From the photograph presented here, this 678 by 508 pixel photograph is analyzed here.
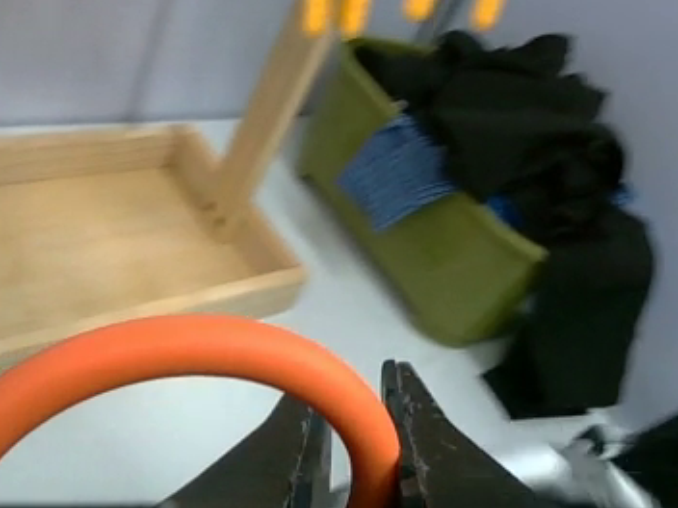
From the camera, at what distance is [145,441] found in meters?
0.598

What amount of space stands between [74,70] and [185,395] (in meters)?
0.375

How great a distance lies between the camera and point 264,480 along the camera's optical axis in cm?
8.6

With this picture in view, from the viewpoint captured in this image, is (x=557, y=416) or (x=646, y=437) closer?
(x=646, y=437)

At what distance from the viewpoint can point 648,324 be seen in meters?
0.884

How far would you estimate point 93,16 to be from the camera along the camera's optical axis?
76.4 cm

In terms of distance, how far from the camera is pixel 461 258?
2.482 feet

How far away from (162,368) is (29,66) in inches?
29.88

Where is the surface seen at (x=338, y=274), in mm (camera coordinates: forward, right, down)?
(844, 0, 23)

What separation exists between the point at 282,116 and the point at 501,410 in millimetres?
384

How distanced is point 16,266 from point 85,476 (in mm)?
211

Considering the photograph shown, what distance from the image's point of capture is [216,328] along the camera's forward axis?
0.094 m

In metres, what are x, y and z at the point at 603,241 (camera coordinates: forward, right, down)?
(0.769, 0.276, -0.013)

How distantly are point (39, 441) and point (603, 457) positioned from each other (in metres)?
0.403

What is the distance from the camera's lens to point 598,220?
80.0 cm

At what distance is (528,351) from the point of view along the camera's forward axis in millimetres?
771

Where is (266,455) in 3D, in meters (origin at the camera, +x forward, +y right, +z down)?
(0.094, -0.009, 0.025)

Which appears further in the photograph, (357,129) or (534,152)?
(357,129)

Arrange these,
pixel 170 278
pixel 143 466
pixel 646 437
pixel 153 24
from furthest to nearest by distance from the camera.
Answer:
pixel 153 24 > pixel 170 278 > pixel 143 466 > pixel 646 437

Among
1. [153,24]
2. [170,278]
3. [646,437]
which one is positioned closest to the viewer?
[646,437]

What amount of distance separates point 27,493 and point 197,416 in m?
0.147

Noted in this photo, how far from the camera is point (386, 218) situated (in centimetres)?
76.9

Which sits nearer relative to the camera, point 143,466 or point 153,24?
point 143,466
